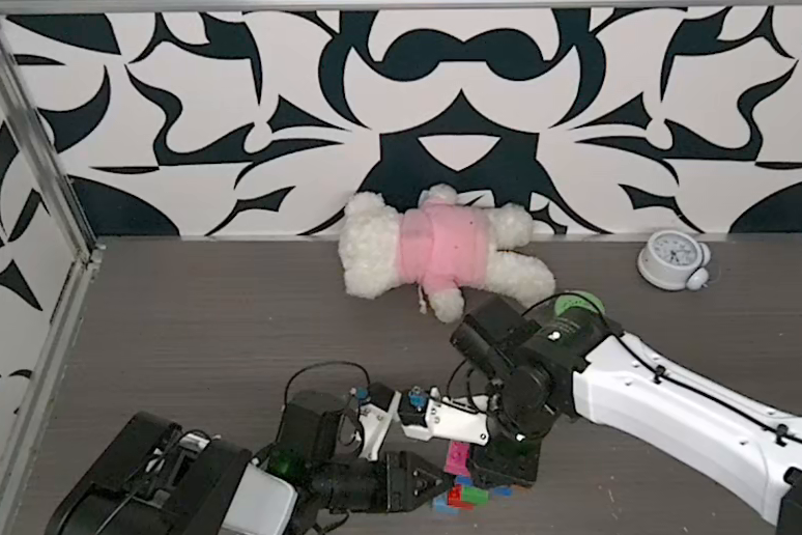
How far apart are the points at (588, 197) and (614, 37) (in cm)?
26.4
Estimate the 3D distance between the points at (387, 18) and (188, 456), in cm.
64.9
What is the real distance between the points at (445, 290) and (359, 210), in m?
0.17
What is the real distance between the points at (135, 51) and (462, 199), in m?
0.50
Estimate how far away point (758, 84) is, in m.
1.08
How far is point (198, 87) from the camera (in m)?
1.06
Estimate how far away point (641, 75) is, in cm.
107.2
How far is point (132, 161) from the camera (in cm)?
116.9
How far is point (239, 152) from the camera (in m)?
1.15
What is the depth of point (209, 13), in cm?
98.5
